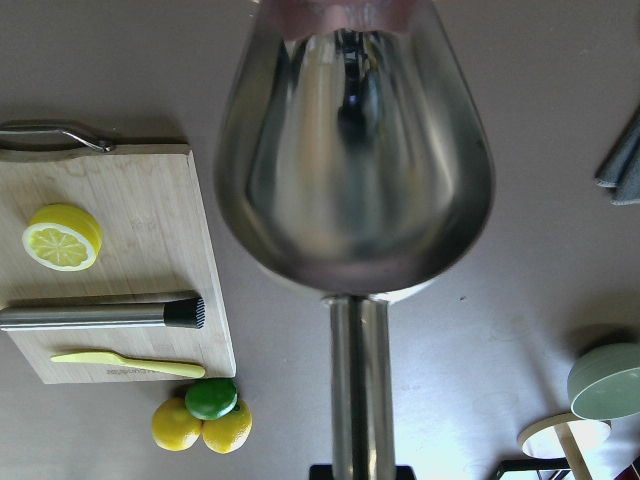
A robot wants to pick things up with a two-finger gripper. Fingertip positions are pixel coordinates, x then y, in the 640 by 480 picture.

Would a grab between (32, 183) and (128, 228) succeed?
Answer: No

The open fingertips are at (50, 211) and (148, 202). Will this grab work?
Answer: No

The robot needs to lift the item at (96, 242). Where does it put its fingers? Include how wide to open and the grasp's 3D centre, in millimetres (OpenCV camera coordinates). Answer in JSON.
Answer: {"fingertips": [[19, 213], [112, 253]], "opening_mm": 80, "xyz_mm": [-221, -4, 404]}

